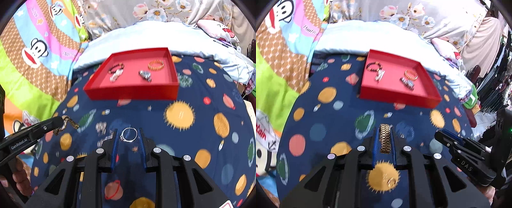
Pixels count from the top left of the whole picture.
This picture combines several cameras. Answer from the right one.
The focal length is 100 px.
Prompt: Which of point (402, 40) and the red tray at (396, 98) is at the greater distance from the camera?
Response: point (402, 40)

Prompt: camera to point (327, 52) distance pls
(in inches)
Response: 12.9 inches

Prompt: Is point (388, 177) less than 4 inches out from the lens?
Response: no

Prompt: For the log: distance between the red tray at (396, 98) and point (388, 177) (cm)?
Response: 18.8 centimeters

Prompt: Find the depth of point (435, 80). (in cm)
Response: 44.5 centimeters

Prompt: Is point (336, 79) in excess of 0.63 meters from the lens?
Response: no

